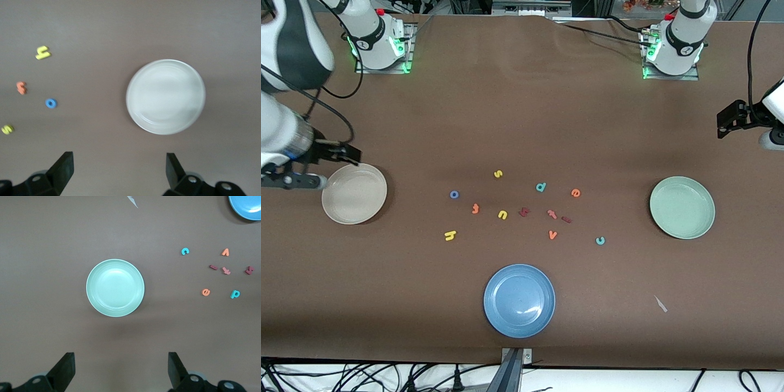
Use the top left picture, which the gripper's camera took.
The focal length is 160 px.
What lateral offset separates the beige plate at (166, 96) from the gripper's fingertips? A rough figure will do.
105 millimetres to the right.
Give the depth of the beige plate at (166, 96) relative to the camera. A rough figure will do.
418 millimetres.
